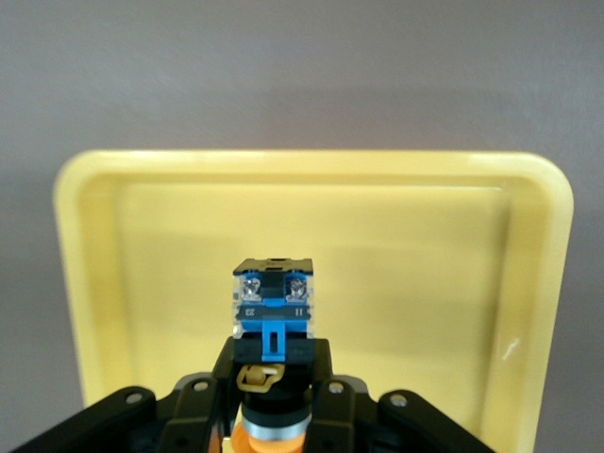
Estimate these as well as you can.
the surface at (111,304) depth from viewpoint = 27.8 centimeters
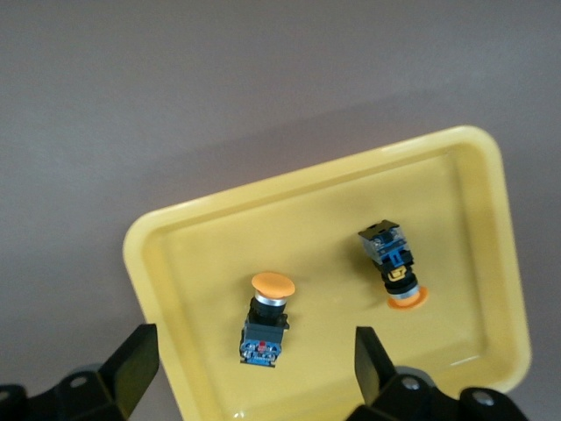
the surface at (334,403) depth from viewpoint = 34.5 centimeters
